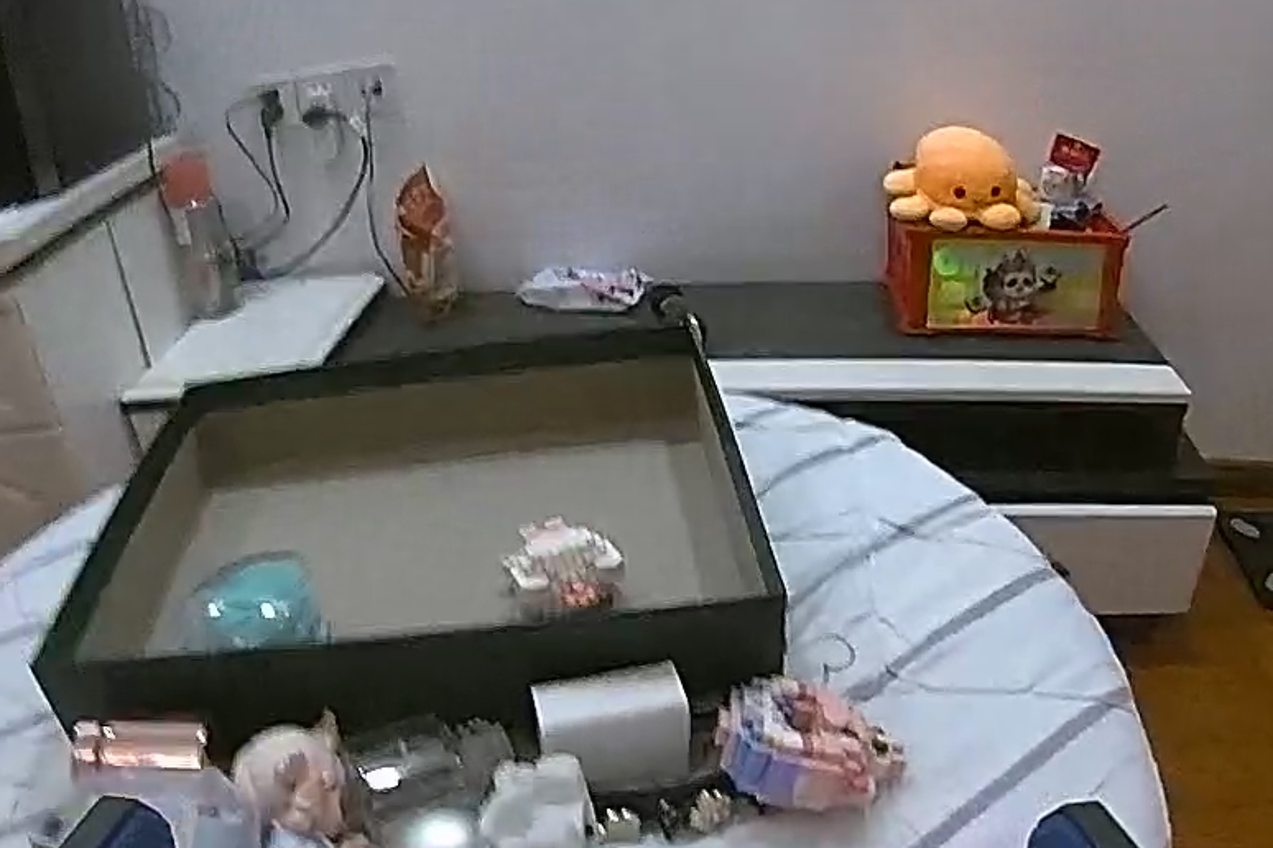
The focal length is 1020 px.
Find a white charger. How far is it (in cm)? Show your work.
Position in the image: (614, 723)
Endpoints: (539, 746), (692, 720)
Span in pixels = sqrt((692 - 539)**2 + (746 - 720)**2) = 155 px
Actual span ~ 5.0 cm
Distance from the camera = focal length * actual span / span in pixels = 1020 * 5.0 / 155 = 32.9 cm
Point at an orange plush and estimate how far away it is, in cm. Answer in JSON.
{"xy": [959, 176], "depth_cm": 120.9}
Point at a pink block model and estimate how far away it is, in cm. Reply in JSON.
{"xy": [803, 748], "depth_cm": 30.7}
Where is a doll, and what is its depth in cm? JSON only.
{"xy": [310, 830], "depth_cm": 30.1}
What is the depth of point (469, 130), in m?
1.454
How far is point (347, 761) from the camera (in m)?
0.332
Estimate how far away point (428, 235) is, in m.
1.442
